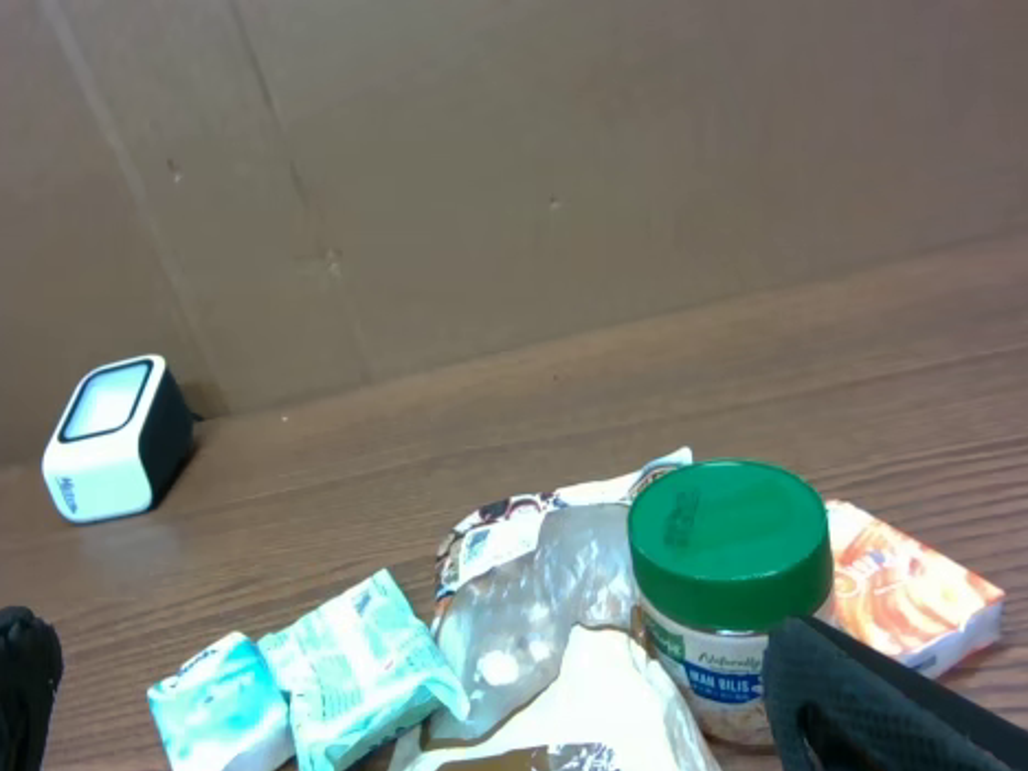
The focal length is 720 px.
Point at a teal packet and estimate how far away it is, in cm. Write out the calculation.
Pixel: (365, 677)
Edge pixels: (290, 715), (431, 638)
Size in the image = √((431 - 290)² + (715 - 638)²) = 161 px
Real size ≈ 6.6 cm
Depth = focal length × real size / size in the image = 720 × 6.6 / 161 = 29.5 cm
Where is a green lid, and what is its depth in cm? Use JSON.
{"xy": [730, 541], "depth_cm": 23.4}
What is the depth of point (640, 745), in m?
0.222
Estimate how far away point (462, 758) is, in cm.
25.0
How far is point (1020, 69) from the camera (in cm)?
48.5
